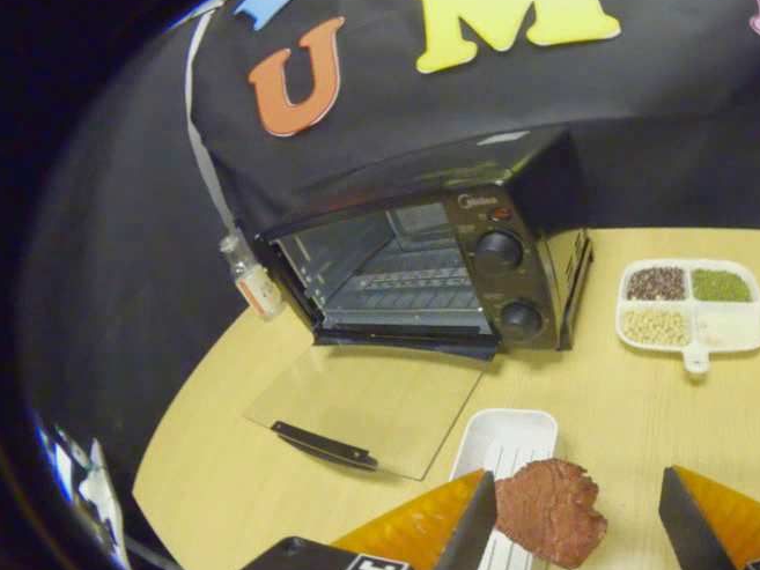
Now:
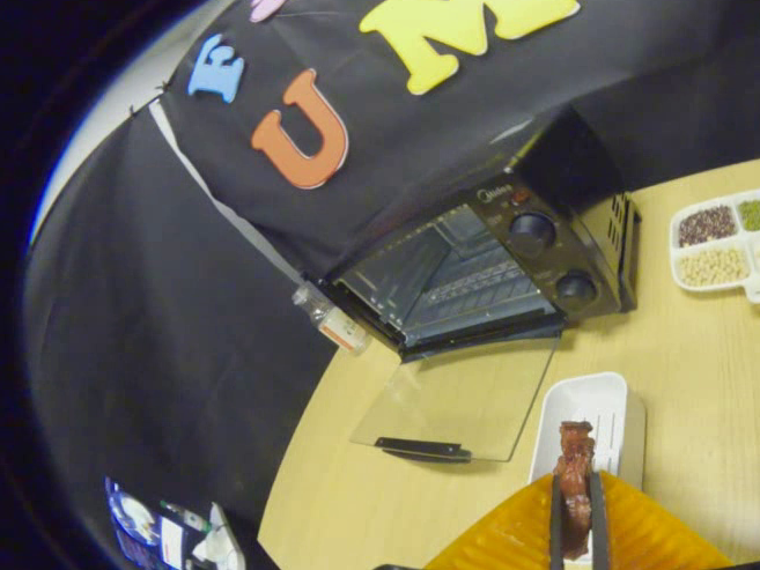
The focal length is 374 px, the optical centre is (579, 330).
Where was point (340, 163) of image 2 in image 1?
[317, 119]
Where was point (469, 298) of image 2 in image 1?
[398, 297]
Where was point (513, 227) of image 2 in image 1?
[482, 241]
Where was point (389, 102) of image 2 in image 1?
[391, 72]
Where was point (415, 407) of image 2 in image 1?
[317, 395]
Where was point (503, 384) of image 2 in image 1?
[418, 394]
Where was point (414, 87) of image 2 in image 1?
[423, 64]
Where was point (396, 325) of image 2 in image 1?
[318, 303]
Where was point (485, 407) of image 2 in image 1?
[394, 414]
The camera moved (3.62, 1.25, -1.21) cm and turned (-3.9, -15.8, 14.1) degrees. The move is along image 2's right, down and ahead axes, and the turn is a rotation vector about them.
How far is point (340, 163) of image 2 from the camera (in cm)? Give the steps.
Match in image 1: (317, 119)
Lens distortion: too large to triangulate
Depth ≈ 60.8 cm
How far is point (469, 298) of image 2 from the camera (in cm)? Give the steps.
Match in image 1: (398, 297)
Lens distortion: too large to triangulate
Depth ≈ 48.1 cm
